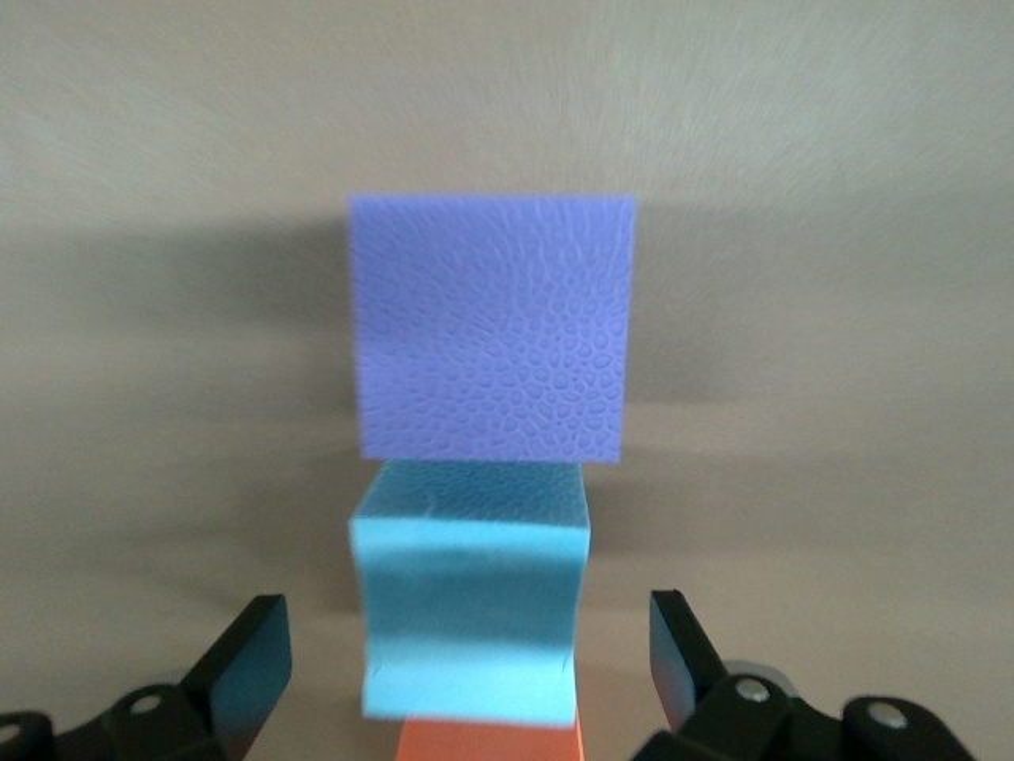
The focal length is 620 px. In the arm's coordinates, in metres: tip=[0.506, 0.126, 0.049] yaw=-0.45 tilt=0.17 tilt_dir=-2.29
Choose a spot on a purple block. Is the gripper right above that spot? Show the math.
Purple block: pixel (491, 300)
Going straight down, the gripper lands at: (470, 606)
Offset right in the image ≈ 0.008 m
Offset up in the image ≈ 0.083 m
Image right, in the arm's axes = (cos(yaw), sin(yaw)) = (cos(-0.45), sin(-0.45)) = (0.900, -0.435)
Image up, in the arm's axes = (-sin(yaw), cos(yaw)) = (0.435, 0.900)
Move = offset right × image right + offset up × image up = 0.008 × (0.900, -0.435) + 0.083 × (0.435, 0.900) = (0.043, 0.071) m
Goal = tip + move = (0.506, 0.126) + (0.043, 0.071) = (0.549, 0.197) m
Distance to move = √(0.043² + 0.071²) = 0.083 m
Lined up (within 0.02 m)? 0.083 ≥ 0.02, so no
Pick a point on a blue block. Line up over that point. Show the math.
Blue block: pixel (469, 550)
Going straight down, the gripper lands at: (470, 606)
Offset right in the image ≈ 0.002 m
Offset up in the image ≈ 0.028 m
Image right, in the arm's axes = (cos(yaw), sin(yaw)) = (cos(-0.45), sin(-0.45)) = (0.900, -0.435)
Image up, in the arm's axes = (-sin(yaw), cos(yaw)) = (0.435, 0.900)
Move = offset right × image right + offset up × image up = 0.002 × (0.900, -0.435) + 0.028 × (0.435, 0.900) = (0.014, 0.024) m
Goal = tip + move = (0.506, 0.126) + (0.014, 0.024) = (0.520, 0.150) m
Distance to move = √(0.014² + 0.024²) = 0.028 m
Lined up before moving (within 0.02 m)? 0.028 ≥ 0.02, so no
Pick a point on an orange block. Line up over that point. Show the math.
Orange block: pixel (460, 736)
Going straight down, the gripper lands at: (470, 606)
Offset right in the image ≈ -0.009 m
Offset up in the image ≈ -0.075 m
Image right, in the arm's axes = (cos(yaw), sin(yaw)) = (cos(-0.45), sin(-0.45)) = (0.900, -0.435)
Image up, in the arm's axes = (-sin(yaw), cos(yaw)) = (0.435, 0.900)
Move = offset right × image right + offset up × image up = -0.009 × (0.900, -0.435) + (-0.075) × (0.435, 0.900) = (-0.041, -0.064) m
Goal = tip + move = (0.506, 0.126) + (-0.041, -0.064) = (0.465, 0.062) m
Distance to move = √((-0.041)² + (-0.064)²) = 0.076 m
Lined up before moving (within 0.02 m)? 0.076 ≥ 0.02, so no
